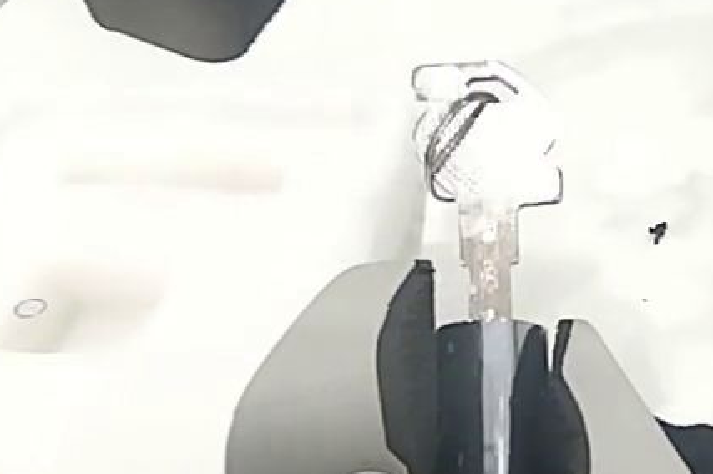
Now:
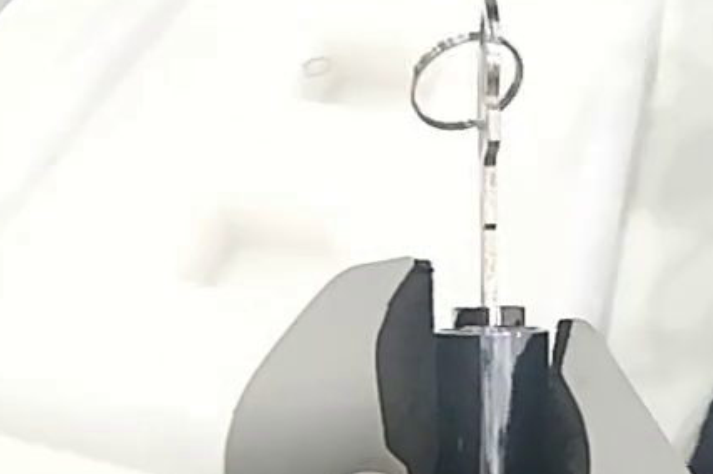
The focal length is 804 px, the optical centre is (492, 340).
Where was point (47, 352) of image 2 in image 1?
out of view
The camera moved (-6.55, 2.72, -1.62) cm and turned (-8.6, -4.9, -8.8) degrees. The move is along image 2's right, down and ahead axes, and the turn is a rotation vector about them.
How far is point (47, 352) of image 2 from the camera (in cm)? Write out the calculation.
Match in image 1: out of view, so can't triangulate
Depth by eye ≈ 20.8 cm
